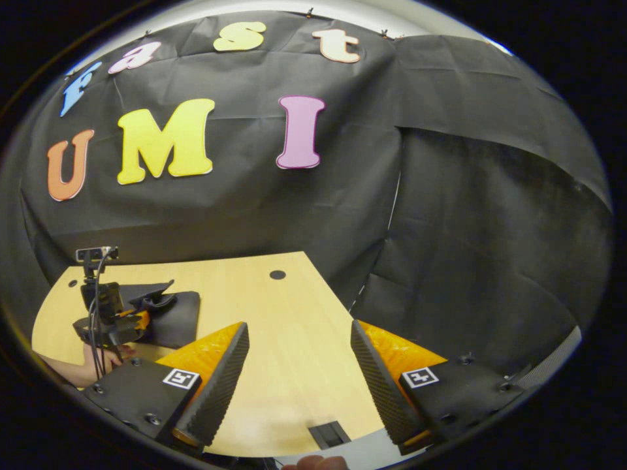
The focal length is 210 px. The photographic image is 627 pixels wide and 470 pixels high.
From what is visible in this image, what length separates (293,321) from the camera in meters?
0.48

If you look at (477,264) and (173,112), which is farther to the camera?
(477,264)

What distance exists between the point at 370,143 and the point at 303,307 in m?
0.75

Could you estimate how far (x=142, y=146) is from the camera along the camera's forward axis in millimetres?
461

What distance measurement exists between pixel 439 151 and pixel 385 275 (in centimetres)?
71.0

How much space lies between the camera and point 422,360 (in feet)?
0.27

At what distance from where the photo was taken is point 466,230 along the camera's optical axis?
25.40 inches

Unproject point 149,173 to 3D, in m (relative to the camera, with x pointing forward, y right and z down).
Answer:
(0.515, -0.542, -0.240)

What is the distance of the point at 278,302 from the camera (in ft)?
1.81

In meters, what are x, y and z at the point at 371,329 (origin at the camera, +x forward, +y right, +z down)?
(0.125, 0.040, 0.072)

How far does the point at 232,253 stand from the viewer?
30.58 inches

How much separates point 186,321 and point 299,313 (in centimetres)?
29.8

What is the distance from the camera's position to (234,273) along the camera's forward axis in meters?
0.67

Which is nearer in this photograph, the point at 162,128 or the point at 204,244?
the point at 162,128

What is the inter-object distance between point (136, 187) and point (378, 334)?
79.9 cm

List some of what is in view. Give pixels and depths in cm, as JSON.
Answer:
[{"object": "jeans", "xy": [177, 317], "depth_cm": 41.4}]

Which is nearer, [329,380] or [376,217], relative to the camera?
[329,380]

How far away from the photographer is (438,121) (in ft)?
1.96
